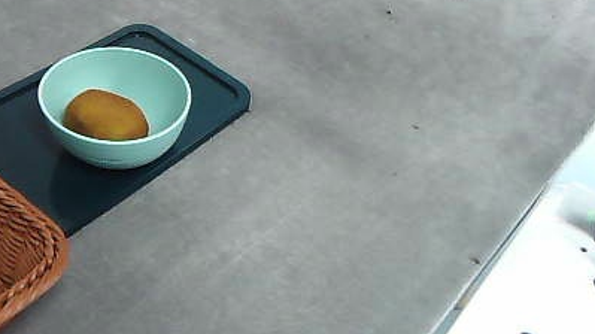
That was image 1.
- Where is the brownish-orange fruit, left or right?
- left
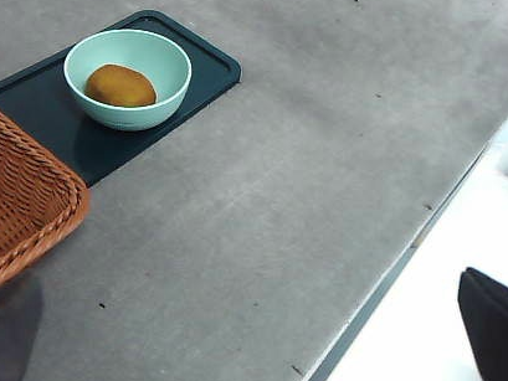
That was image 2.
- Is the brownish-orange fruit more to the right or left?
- left
